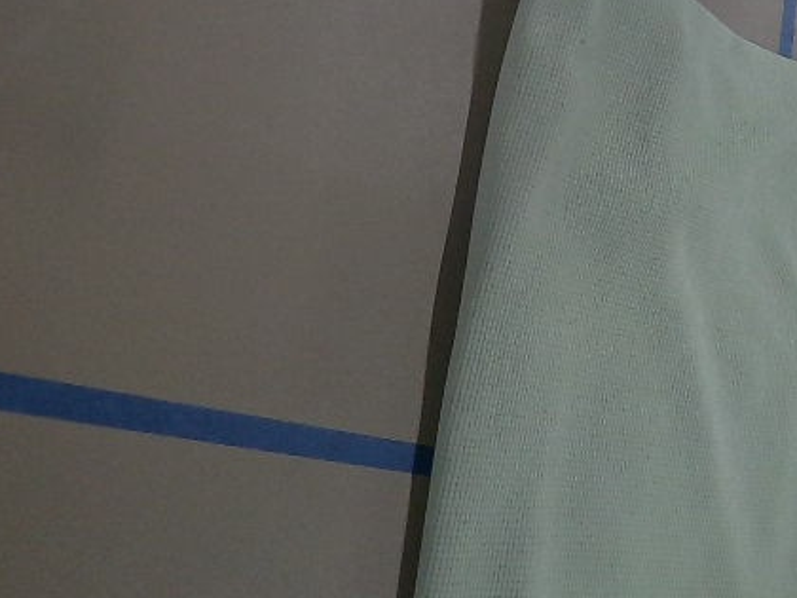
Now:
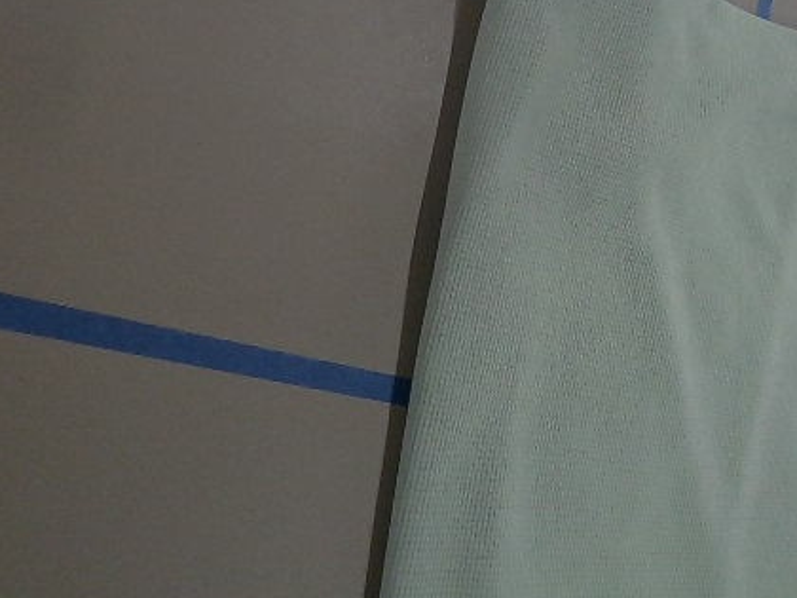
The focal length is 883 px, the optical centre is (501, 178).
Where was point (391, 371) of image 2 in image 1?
[413, 438]
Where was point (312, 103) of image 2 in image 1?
[329, 161]
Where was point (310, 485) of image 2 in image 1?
[330, 565]
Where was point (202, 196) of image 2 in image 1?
[216, 263]
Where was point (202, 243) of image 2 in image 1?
[216, 313]
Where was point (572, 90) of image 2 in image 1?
[594, 138]
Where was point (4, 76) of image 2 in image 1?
[9, 144]
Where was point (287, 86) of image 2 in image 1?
[303, 144]
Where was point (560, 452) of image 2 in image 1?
[589, 519]
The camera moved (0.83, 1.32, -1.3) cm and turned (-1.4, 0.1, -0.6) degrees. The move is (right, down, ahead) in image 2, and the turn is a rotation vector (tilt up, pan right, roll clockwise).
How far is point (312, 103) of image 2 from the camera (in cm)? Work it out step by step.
In image 1: (329, 161)
Lens distortion: small
Without the rotation = (329, 161) rotated by (1.4, -0.1, 0.6) degrees = (328, 138)
Parallax in y = 138 - 103 = 35 px
Pixels from centre = 138 - 178 = -40 px
Depth = (focal length * move down - pixels from centre * move ahead) / parallax = (883 * 1.32 - (-40) * (-1.3)) / 35 = (1165.56 - 52) / 35 = 1113.56 / 35 = 31.8 cm
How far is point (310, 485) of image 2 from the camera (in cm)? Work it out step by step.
In image 1: (330, 565)
Lens distortion: small
Without the rotation = (330, 565) rotated by (1.4, -0.1, 0.6) degrees = (326, 538)
Parallax in y = 538 - 485 = 53 px
Pixels from centre = 538 - 178 = 360 px
Depth = (focal length * move down - pixels from centre * move ahead) / parallax = (883 * 1.32 - 360 * (-1.3)) / 53 = (1165.56 - (-468)) / 53 = 1633.56 / 53 = 30.8 cm
